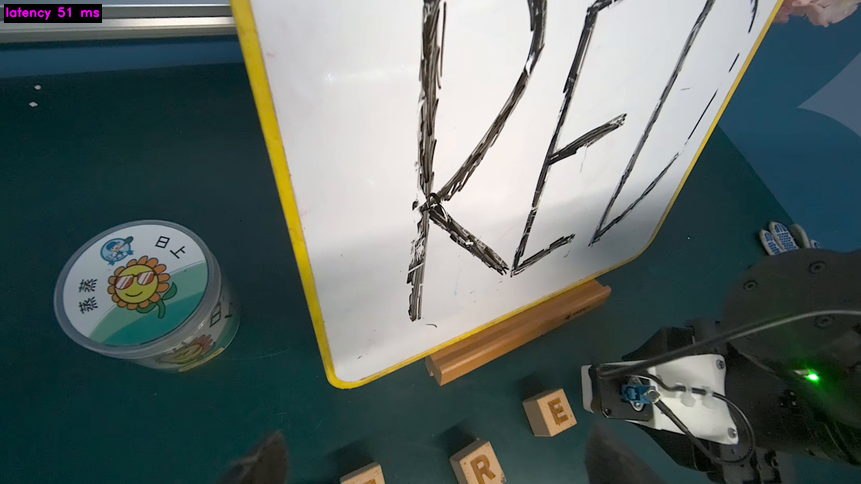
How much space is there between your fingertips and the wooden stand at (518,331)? From the fingertips, the distance to the wooden stand at (518,331) comes to 21.6 cm.
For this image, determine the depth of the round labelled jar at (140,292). Seen from the camera, the round labelled jar at (140,292) lies at a depth of 21.3 cm.
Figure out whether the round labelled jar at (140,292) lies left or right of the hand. The lateral correction needed for the round labelled jar at (140,292) is to the left.
